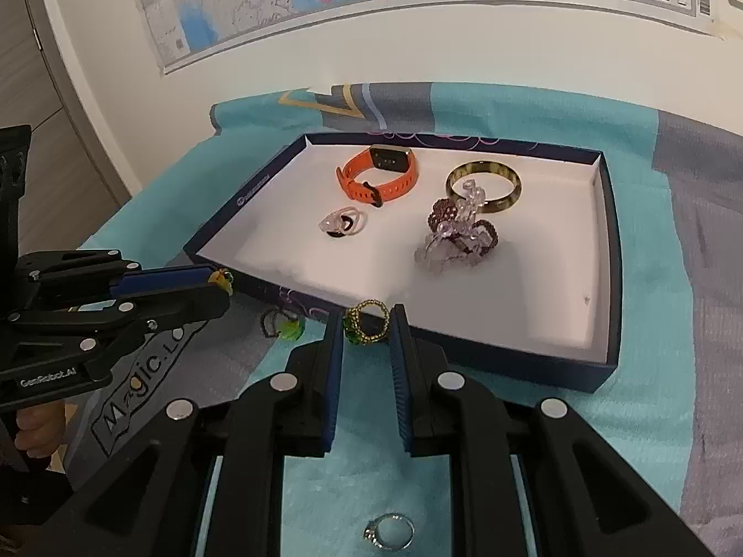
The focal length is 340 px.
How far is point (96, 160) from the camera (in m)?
1.060
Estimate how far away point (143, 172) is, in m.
1.113
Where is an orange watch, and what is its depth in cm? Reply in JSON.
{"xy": [388, 158], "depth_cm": 30.3}
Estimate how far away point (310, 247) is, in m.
0.261
